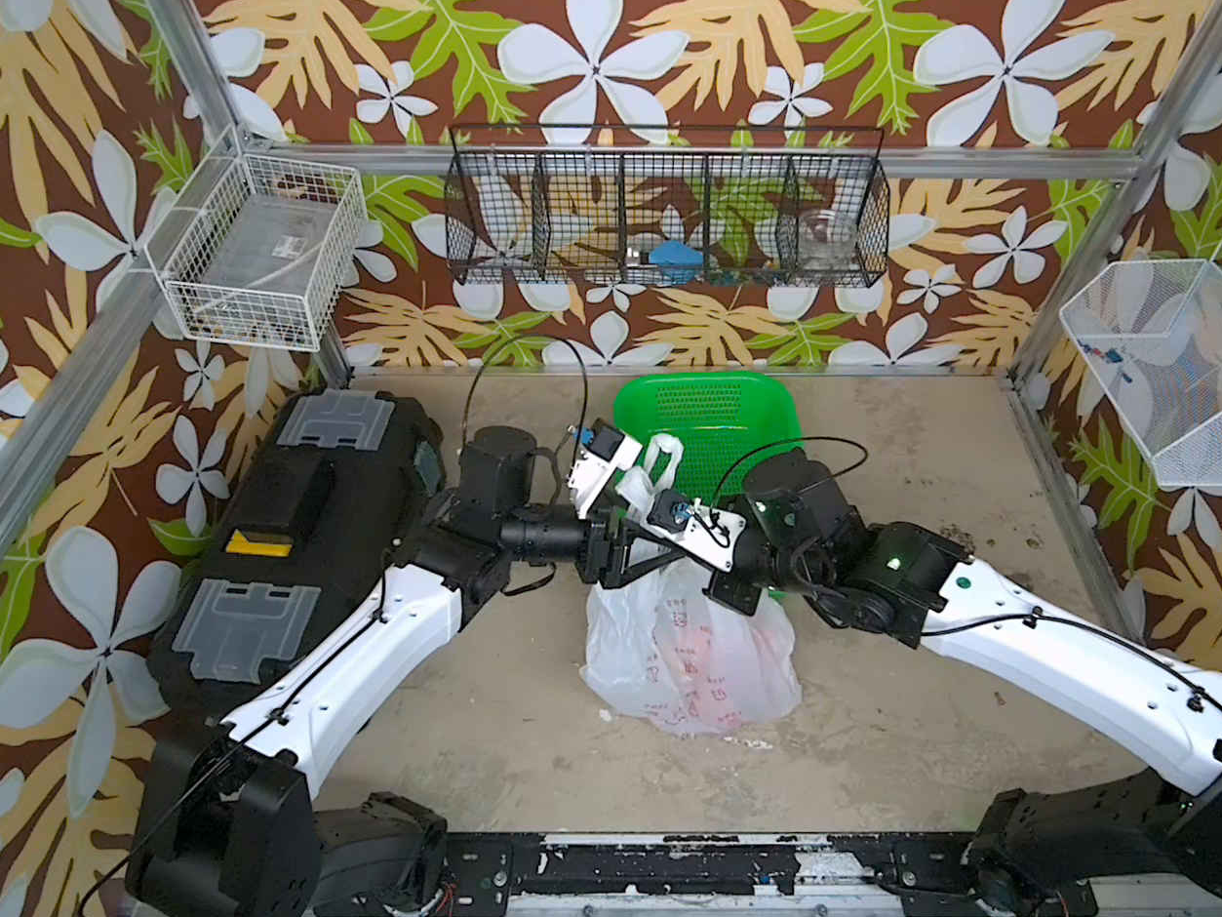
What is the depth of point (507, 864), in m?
0.76
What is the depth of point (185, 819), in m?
0.44
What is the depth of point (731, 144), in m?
0.95
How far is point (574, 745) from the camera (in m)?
0.85
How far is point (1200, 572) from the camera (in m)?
0.87
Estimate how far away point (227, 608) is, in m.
0.76
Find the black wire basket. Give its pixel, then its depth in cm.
(599, 206), 100.1 cm
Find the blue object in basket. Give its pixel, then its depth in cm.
(677, 259), 96.8 cm
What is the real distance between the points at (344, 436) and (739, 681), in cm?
57.1
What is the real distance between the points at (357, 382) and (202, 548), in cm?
43.3
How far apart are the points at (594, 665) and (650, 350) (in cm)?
64.9
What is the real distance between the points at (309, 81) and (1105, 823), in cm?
111.3
